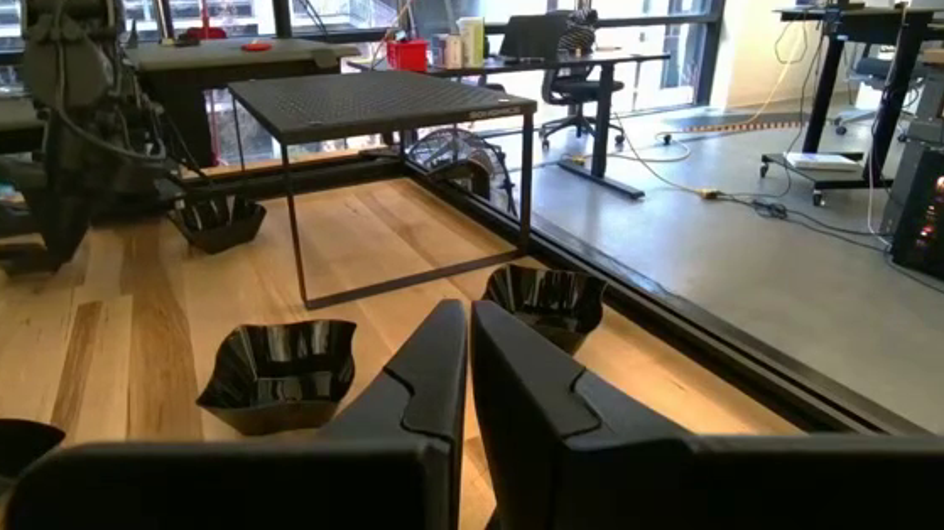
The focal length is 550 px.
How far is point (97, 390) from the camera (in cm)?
36.7
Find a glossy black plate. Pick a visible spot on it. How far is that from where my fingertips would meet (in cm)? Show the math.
Where the fingertips would meet: pixel (473, 321), depth ≈ 10.9 cm
Glossy black plate: pixel (281, 380), depth ≈ 35.7 cm
Ahead = object depth - fingertip depth = 35.7 - 10.9 = 24.8 cm
Right of the fingertips ≈ -10.1 cm
Down from the fingertips ≈ 8.1 cm
Distance = sqrt(ahead^2 + right^2 + down^2) = sqrt(24.8^2 + (-10.1)^2 + 8.1^2) = 28.0 cm
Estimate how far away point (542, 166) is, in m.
3.753
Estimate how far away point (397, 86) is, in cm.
58.8
